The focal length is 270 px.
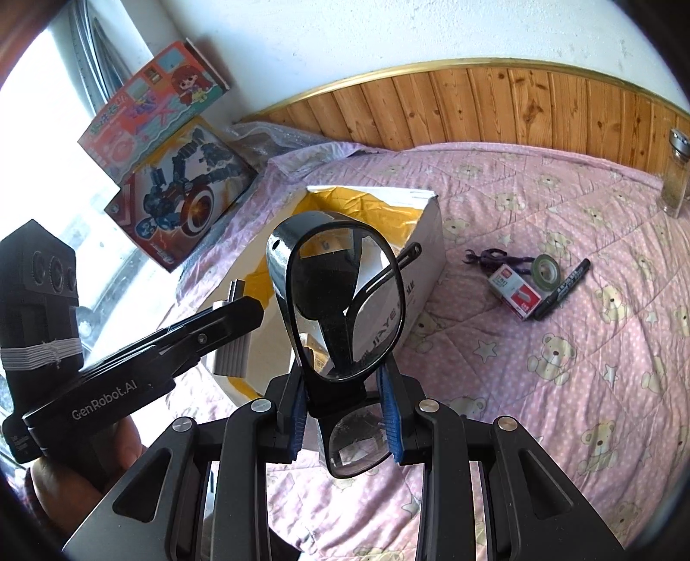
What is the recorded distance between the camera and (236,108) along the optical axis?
764mm

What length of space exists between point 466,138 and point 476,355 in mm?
526

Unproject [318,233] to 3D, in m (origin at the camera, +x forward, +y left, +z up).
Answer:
(0.097, 0.009, 0.019)

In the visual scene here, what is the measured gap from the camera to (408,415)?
7.3 cm

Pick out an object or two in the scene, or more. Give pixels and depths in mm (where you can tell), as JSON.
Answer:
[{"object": "quilt", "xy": [561, 410]}, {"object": "staple box", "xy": [515, 298], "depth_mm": 271}]

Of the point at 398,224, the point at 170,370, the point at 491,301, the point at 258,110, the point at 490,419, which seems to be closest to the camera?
the point at 170,370

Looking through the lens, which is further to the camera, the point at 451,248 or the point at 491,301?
the point at 451,248

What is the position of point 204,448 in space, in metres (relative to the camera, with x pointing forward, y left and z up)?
(0.061, 0.041, -0.049)

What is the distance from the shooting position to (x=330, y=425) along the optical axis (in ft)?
0.349

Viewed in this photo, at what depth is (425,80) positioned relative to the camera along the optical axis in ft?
1.472

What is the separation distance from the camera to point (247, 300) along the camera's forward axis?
135 mm

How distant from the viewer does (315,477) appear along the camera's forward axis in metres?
0.246

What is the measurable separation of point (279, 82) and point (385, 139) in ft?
1.239

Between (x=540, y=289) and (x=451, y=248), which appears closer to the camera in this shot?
(x=540, y=289)

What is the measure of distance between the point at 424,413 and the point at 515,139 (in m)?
0.652

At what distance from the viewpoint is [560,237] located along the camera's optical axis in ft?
0.994

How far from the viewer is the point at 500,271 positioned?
0.976 ft

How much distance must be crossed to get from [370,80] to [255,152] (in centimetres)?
46.0
